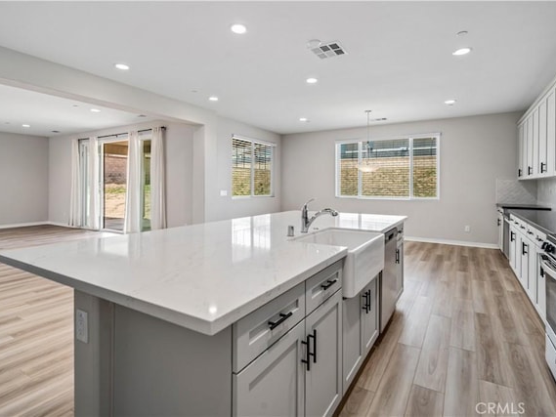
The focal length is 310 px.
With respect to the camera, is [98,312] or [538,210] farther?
[538,210]

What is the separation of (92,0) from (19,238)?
681 cm

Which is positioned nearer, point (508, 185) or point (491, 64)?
point (491, 64)

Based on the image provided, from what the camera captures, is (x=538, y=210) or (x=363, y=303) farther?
(x=538, y=210)

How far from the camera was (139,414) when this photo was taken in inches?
46.3

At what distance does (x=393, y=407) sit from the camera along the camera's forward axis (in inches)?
68.1

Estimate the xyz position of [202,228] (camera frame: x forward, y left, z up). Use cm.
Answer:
(249, 60, -16)

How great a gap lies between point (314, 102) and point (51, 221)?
365 inches

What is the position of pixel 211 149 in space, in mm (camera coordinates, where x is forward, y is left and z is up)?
(6209, 1318, 1169)

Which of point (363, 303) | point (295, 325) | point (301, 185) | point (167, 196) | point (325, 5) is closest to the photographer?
point (295, 325)

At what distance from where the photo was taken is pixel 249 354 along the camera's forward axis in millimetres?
984

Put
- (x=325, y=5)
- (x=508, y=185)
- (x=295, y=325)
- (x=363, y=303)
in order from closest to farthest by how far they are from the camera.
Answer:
(x=295, y=325), (x=363, y=303), (x=325, y=5), (x=508, y=185)

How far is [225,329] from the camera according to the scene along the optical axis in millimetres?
942

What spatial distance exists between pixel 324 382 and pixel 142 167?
714 cm

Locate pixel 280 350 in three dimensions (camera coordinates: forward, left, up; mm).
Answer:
(1132, -12, -519)

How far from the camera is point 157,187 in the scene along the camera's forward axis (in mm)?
7001

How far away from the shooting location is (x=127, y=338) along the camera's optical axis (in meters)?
1.20

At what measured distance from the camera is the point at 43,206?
9943 mm

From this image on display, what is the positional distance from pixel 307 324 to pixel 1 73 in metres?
4.30

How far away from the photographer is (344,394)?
174 centimetres

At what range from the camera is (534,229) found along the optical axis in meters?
2.78

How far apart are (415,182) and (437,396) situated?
229 inches

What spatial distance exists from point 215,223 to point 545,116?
4168mm
